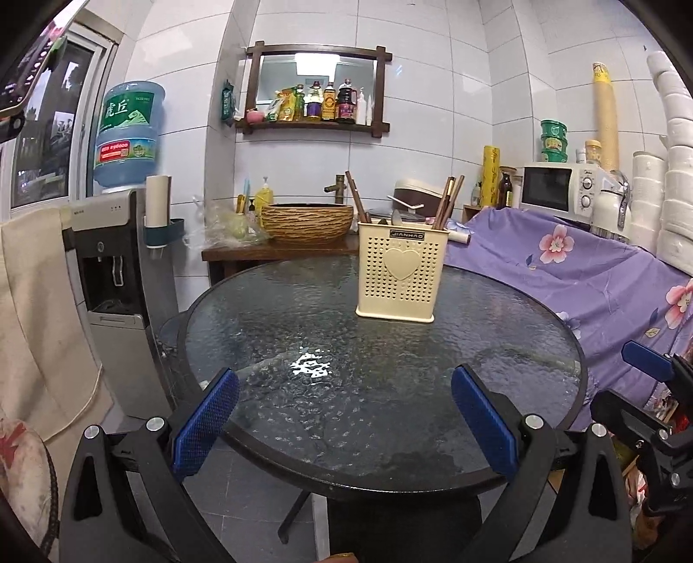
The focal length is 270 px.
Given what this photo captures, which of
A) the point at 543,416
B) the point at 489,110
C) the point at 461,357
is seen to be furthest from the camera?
the point at 489,110

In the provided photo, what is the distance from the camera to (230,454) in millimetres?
810

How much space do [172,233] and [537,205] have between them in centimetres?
147.8

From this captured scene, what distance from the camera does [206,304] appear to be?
1.512ft

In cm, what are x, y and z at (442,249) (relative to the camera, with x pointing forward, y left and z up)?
(38.4, -14.6, 6.4)

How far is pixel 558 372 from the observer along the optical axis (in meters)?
0.287

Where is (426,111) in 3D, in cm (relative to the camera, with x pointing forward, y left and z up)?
(118.5, -44.7, 100.3)

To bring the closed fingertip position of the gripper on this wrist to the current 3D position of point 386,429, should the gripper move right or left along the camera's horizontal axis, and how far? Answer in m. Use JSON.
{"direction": "right", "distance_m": 0.039}

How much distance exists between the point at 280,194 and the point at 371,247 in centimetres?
103.2

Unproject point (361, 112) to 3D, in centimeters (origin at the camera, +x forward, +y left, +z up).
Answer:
(109.0, -7.7, 87.6)

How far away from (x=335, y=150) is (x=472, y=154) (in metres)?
0.814

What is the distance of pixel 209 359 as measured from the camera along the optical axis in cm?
30.6

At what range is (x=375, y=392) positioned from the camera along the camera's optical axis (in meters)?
0.274

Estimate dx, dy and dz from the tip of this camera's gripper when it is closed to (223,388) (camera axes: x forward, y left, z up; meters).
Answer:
(-0.037, 0.049, -0.004)

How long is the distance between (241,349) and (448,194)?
419 millimetres

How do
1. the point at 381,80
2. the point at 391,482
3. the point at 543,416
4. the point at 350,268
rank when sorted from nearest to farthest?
the point at 391,482 < the point at 543,416 < the point at 350,268 < the point at 381,80

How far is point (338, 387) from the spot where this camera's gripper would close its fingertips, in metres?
0.165

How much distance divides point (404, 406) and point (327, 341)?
15.5cm

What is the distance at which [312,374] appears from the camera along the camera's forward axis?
0.300m

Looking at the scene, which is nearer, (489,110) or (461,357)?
(461,357)

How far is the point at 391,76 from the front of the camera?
1090mm

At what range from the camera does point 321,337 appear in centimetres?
37.9

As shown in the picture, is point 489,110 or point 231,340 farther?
point 489,110

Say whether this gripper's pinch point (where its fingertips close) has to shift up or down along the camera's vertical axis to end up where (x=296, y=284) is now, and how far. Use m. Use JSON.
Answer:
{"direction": "up", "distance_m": 0.050}

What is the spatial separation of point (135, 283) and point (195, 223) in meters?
0.333

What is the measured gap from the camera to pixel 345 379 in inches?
11.59

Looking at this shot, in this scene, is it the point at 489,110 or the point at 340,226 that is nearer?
the point at 340,226
